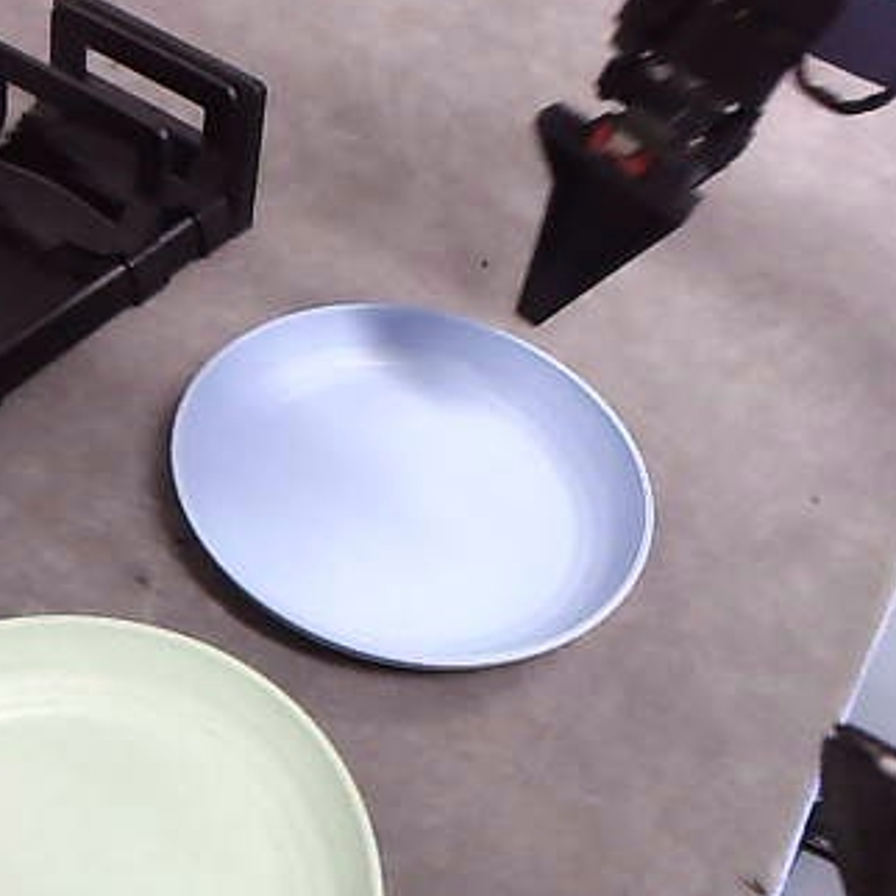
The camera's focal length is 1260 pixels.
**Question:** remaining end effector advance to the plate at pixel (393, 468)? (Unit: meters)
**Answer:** around 0.399 m

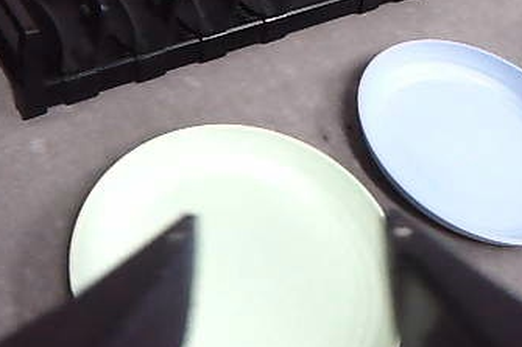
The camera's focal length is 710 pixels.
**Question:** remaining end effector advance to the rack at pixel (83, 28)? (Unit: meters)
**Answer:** around 0.364 m

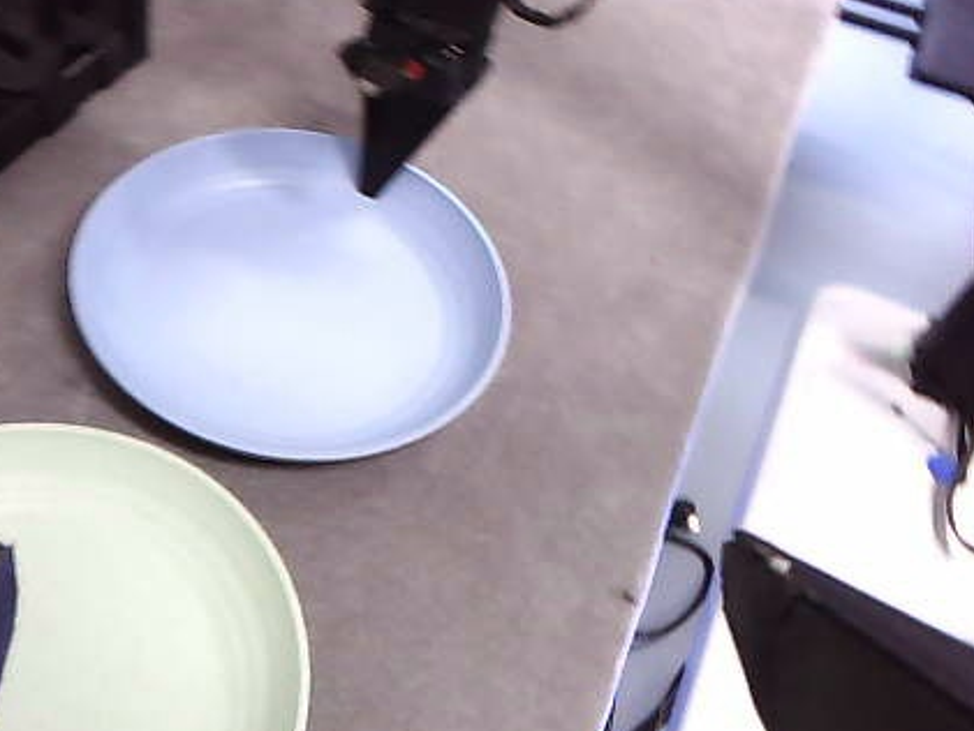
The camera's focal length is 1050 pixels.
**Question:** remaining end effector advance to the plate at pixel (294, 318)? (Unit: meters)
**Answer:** around 0.352 m

